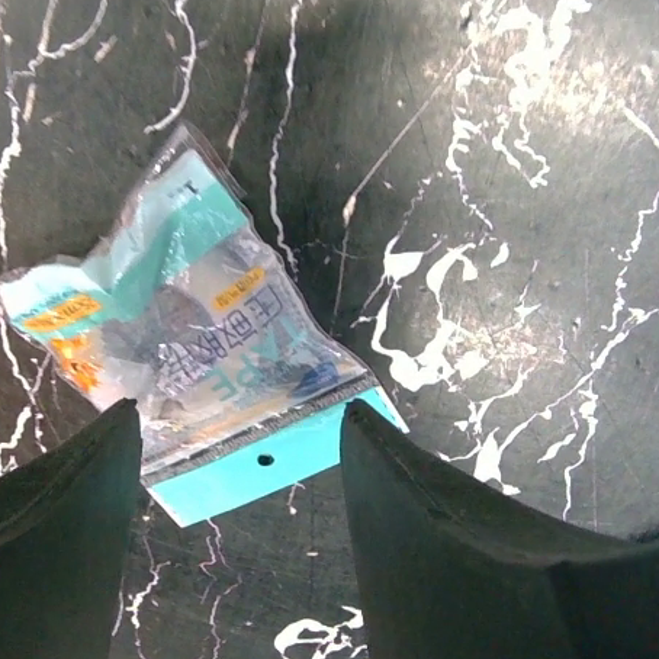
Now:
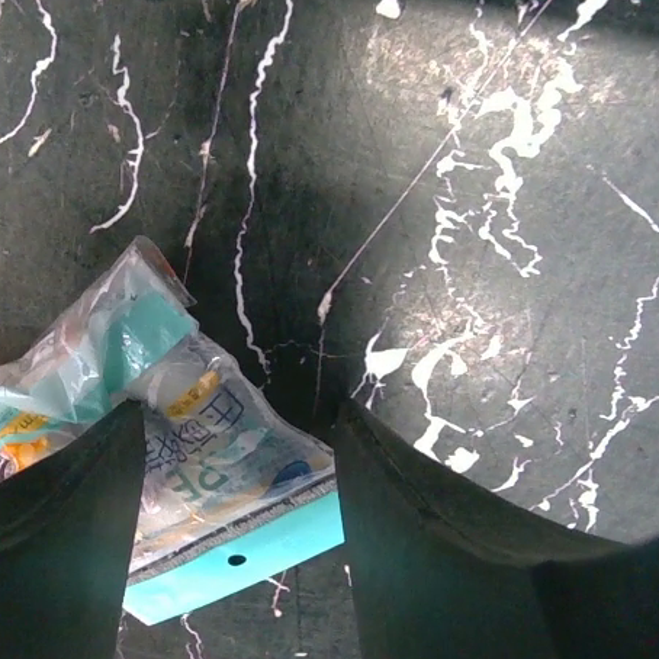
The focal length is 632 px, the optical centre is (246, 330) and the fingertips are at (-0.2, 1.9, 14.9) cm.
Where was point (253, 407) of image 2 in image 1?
[290, 303]
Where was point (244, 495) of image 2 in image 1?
[276, 391]
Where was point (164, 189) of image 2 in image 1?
[212, 94]
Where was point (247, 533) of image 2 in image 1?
[276, 432]
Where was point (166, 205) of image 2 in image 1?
[212, 109]
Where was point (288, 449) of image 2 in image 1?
[318, 348]
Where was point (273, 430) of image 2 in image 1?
[305, 328]
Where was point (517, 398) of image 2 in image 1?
[523, 305]
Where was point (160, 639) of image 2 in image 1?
[184, 533]
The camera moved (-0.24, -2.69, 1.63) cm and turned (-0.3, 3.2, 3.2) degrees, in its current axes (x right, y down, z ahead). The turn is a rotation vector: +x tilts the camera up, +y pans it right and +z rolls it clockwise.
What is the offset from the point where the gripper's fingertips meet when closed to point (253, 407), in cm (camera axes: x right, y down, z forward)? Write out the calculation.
Match in image 1: (290, 303)
Lens distortion: small
Corrected for the turn = (290, 303) rotated by (0.3, -3.2, -3.2) degrees = (253, 298)
Parallax in y = 298 - 407 = -109 px
Pixels from centre = 298 - 330 = -32 px
Depth = (focal length × move down - pixels from centre × move ahead) / parallax = (632 × (-2.69) - (-32) × 1.63) / (-109) = (-1700.08 - (-52.16)) / (-109) = -1647.92 / (-109) = 15.1 cm
Right of the camera = (x - centre x) × depth / focal length = (253 - 246) × 15.1 / 632 = 0.2 cm
Down from the camera = (y - centre y) × depth / focal length = (407 - 330) × 15.1 / 632 = 1.8 cm
Offset = (right, down, depth) - fingertips = (0.2, 1.8, 15.1) - (-0.2, 1.9, 14.9) = (0.4, -0.1, 0.2) cm
Between the fingers? yes
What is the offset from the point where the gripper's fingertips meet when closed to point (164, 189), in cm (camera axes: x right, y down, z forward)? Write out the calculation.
Match in image 1: (212, 94)
Lens distortion: small
Corrected for the turn = (212, 94) rotated by (0.3, -3.2, -3.2) degrees = (163, 92)
Parallax in y = 92 - 189 = -97 px
Pixels from centre = 92 - 330 = -238 px
Depth = (focal length × move down - pixels from centre × move ahead) / parallax = (632 × (-2.69) - (-238) × 1.63) / (-97) = (-1700.08 - (-387.94)) / (-97) = -1312.14 / (-97) = 13.5 cm
Right of the camera = (x - centre x) × depth / focal length = (164 - 246) × 13.5 / 632 = -1.8 cm
Down from the camera = (y - centre y) × depth / focal length = (189 - 330) × 13.5 / 632 = -3.0 cm
Offset = (right, down, depth) - fingertips = (-1.8, -3.0, 13.5) - (-0.2, 1.9, 14.9) = (-1.6, -4.9, -1.4) cm
Between the fingers? no
